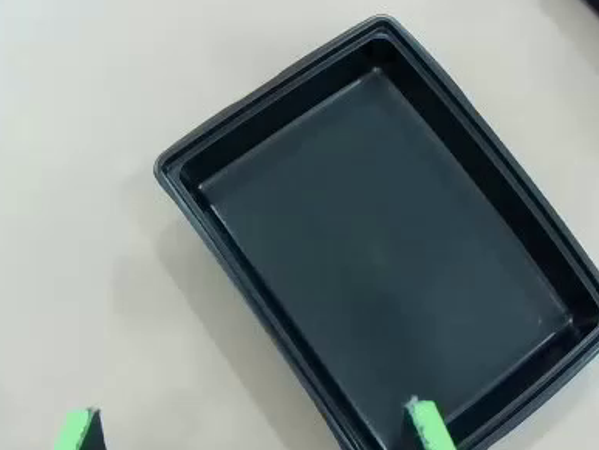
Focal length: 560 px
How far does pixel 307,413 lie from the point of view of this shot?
250 millimetres
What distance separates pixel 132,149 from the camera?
282 millimetres
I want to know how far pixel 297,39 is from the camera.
292 millimetres
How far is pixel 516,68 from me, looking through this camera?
285 millimetres
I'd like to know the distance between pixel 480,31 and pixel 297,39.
103 millimetres
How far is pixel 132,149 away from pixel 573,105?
241 millimetres
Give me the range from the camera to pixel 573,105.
279 millimetres
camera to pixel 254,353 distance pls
257 millimetres
